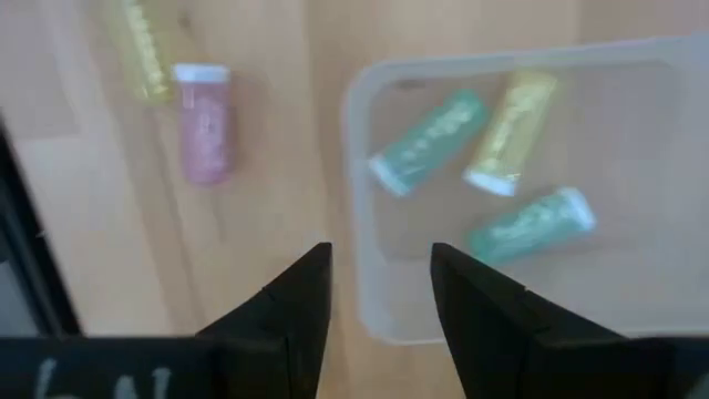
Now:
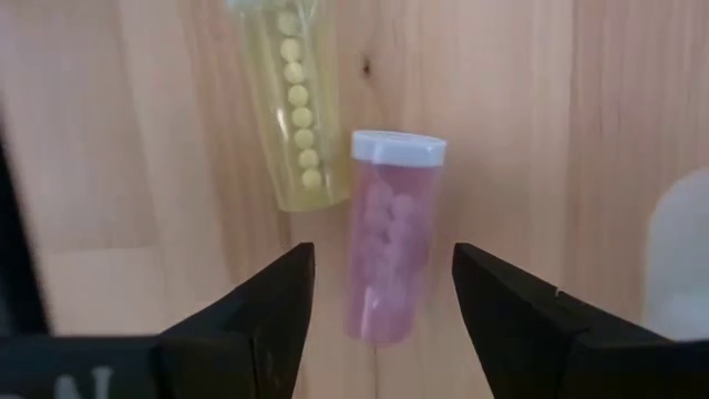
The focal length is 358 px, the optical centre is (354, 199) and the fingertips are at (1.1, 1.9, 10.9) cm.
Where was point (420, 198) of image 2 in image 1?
[218, 100]
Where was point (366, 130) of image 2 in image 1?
[183, 63]
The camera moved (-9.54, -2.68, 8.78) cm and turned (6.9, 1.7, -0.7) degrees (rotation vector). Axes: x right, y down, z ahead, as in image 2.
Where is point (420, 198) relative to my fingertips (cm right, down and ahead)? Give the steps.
Match in image 1: (218, 100)
Lens distortion: small
Without the rotation = (218, 100) rotated by (-6.9, -1.7, 0.7) degrees = (210, 143)
Parallax in x = 210 - 420 = -210 px
Pixels from centre = 210 - 354 = -144 px
Depth = (focal length * move right - pixels from centre * move ahead) / parallax = (358 * (-9.54) - (-144) * 8.78) / (-210) = (-3415.32 - (-1264.32)) / (-210) = -2151 / (-210) = 10.2 cm
Right of the camera = (x - centre x) * depth / focal length = (420 - 354) * 10.2 / 358 = 1.9 cm
Down from the camera = (y - centre y) * depth / focal length = (198 - 199) * 10.2 / 358 = 0.0 cm
Offset = (right, down, depth) - fingertips = (1.9, 0.0, 10.2) - (1.1, 1.9, 10.9) = (0.8, -1.9, -0.7) cm
If I closed now, would that point be between the fingertips? no
